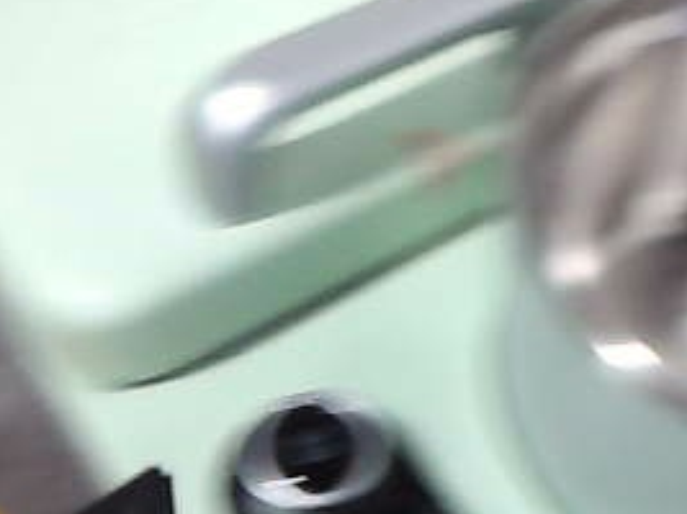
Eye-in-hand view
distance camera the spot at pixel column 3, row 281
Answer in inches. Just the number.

13.0

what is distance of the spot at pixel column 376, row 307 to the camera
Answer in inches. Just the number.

13.4

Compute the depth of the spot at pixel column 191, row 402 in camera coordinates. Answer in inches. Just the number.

12.8

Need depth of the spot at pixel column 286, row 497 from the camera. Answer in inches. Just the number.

11.2

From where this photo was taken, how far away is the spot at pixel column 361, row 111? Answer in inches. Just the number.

13.3

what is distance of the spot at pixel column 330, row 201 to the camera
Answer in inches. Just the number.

12.8

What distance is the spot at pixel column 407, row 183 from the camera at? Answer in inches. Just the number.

13.1

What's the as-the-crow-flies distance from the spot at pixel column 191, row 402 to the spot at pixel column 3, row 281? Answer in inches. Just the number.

2.4

